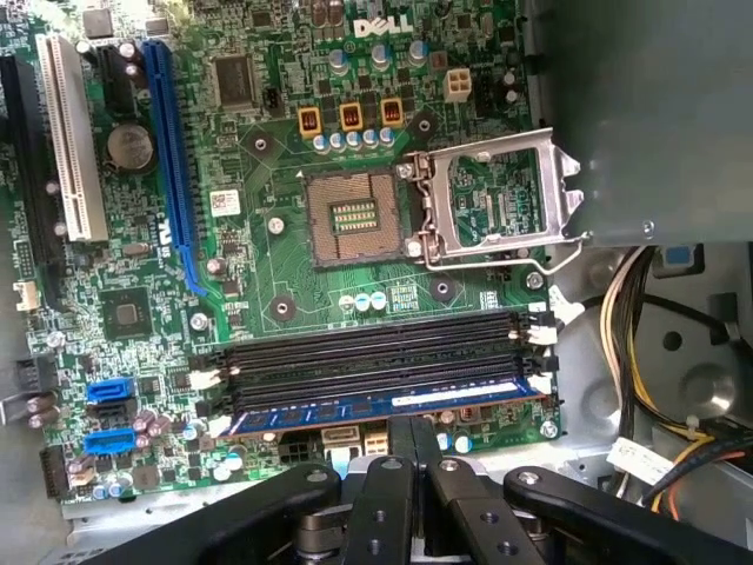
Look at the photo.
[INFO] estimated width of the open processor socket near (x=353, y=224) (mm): 40
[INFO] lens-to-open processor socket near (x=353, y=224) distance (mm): 214
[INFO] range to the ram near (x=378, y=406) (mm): 203
